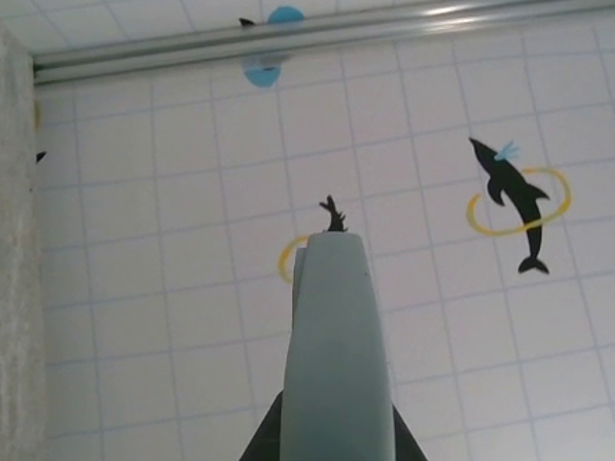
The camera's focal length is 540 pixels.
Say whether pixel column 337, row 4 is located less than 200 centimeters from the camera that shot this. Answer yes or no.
yes
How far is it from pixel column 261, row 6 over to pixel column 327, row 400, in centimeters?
65.5 centimeters
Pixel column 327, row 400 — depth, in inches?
2.7 inches
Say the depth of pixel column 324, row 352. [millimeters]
74 millimeters
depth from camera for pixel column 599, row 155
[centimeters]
67.8 centimeters
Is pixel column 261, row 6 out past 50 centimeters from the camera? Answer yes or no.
yes
